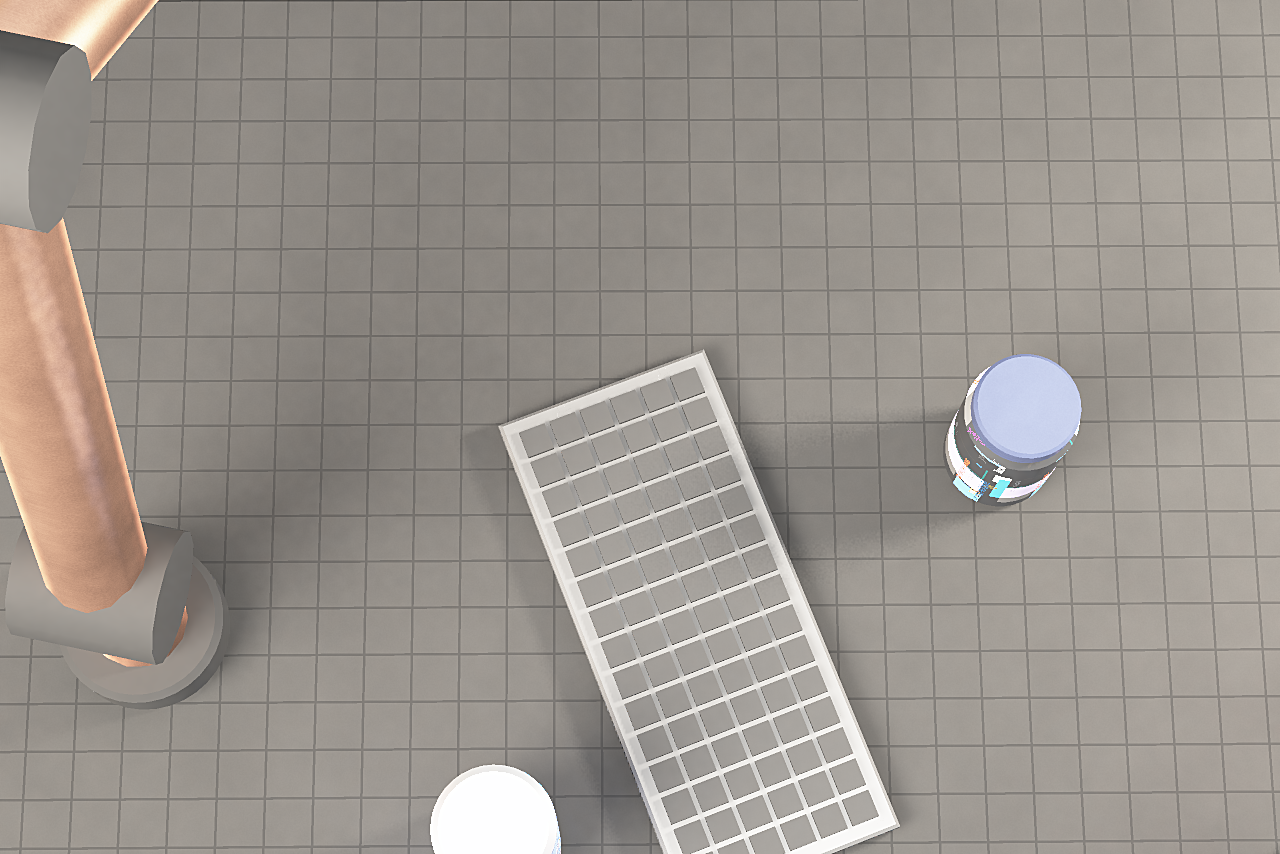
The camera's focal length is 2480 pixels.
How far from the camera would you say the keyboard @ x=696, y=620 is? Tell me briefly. Roughly 1.43 m.
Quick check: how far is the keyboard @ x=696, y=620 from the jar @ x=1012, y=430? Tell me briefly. Around 0.22 m, point to point.
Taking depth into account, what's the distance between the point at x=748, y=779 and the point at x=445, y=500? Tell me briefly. I'd say 0.24 m.
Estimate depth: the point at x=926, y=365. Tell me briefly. The depth is 1.48 m.
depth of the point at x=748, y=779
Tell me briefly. Roughly 1.40 m.
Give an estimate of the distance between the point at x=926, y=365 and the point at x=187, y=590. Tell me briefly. About 0.46 m.
